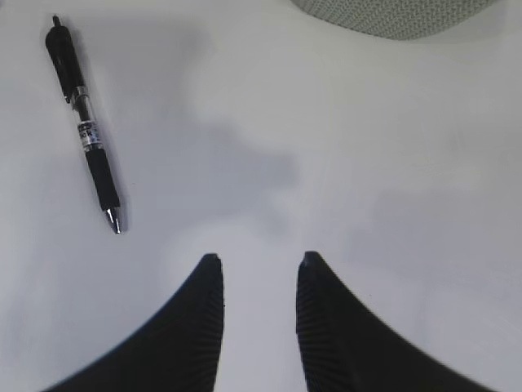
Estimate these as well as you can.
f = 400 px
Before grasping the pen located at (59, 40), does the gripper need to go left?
yes
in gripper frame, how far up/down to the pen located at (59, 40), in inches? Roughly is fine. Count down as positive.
-2
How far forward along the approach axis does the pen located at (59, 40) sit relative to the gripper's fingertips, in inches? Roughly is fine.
7
